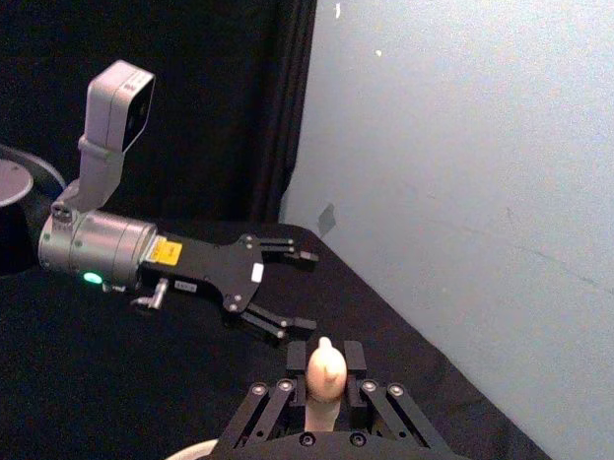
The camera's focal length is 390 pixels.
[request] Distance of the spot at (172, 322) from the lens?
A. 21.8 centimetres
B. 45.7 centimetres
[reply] B
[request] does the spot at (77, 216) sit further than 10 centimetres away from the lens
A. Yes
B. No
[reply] A
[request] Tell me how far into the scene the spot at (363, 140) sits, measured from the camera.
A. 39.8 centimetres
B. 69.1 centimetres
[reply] B
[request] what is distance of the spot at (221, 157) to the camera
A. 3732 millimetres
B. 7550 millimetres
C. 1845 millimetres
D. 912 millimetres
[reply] D
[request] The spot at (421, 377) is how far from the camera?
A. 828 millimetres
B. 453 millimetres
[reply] B
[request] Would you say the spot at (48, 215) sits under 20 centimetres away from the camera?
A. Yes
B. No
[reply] B
